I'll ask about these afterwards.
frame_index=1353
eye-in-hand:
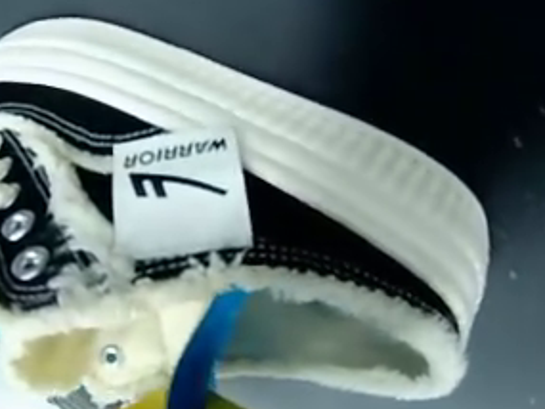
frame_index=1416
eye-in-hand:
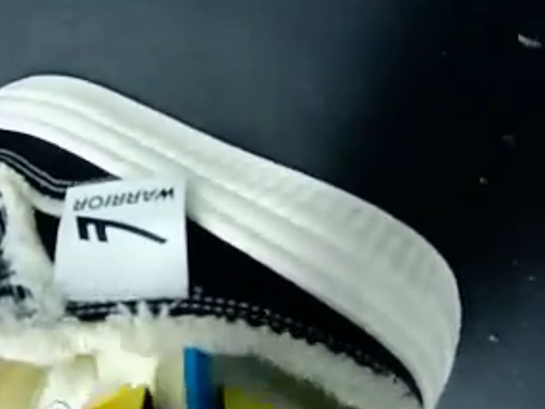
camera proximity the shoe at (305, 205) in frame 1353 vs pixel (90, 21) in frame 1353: shoe at (305, 205) in frame 1353
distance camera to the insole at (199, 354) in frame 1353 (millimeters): 95
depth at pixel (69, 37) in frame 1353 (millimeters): 133
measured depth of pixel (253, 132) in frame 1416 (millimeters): 122
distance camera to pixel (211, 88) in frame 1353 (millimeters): 122
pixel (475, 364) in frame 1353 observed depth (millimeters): 177
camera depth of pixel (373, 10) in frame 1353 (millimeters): 93
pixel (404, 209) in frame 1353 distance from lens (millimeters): 112
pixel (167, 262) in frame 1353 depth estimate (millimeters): 100
